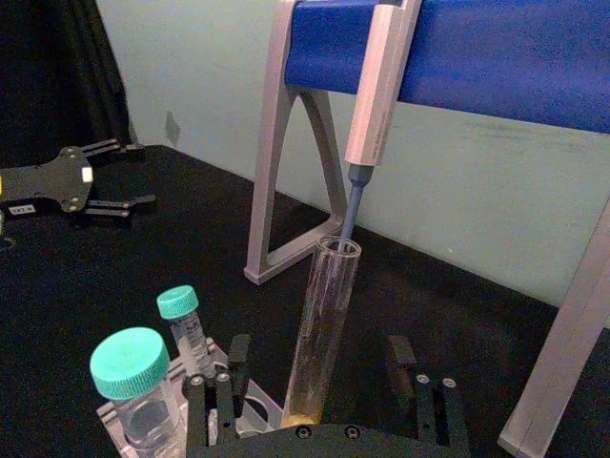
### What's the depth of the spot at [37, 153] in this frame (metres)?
0.854 m

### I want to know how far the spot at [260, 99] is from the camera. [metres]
0.568 m

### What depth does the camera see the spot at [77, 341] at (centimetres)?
34.7 cm

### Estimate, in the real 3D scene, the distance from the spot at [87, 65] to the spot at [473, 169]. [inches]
33.2 in

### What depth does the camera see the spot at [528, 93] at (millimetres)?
210 mm

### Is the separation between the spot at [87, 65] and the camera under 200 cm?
yes

